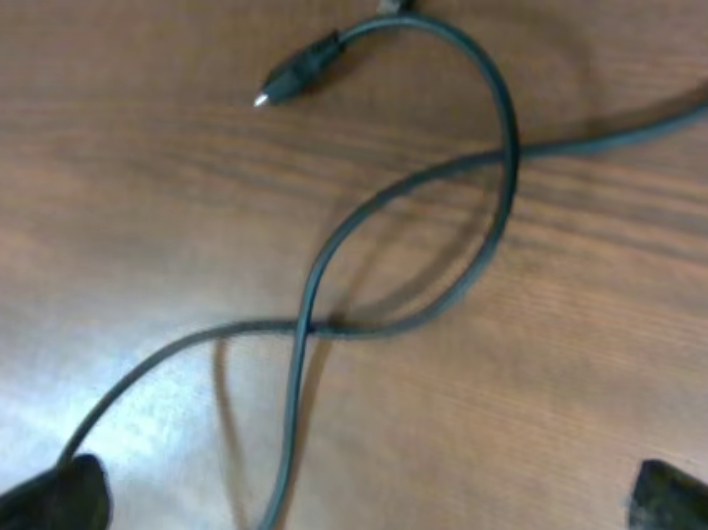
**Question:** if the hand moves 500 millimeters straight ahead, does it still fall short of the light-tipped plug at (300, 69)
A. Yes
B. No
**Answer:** B.

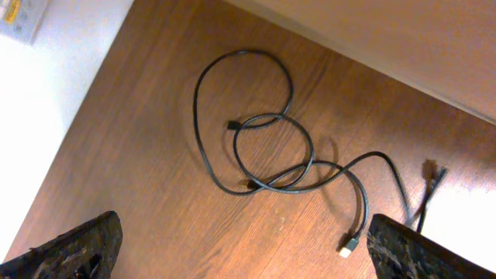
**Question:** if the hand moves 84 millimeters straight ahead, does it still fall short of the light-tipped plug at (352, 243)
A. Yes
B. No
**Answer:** A.

